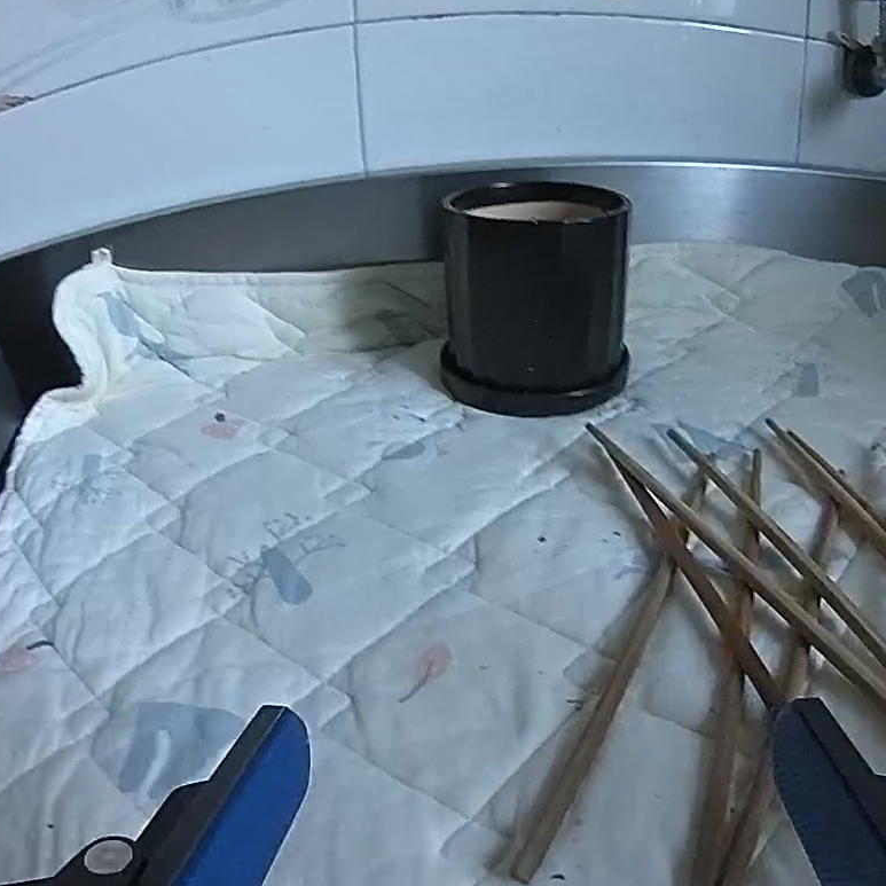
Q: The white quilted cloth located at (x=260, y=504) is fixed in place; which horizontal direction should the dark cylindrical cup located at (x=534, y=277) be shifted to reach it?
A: Left
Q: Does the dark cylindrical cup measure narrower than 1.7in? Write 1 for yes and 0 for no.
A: 0
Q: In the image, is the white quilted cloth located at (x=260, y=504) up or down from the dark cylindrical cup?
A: Down
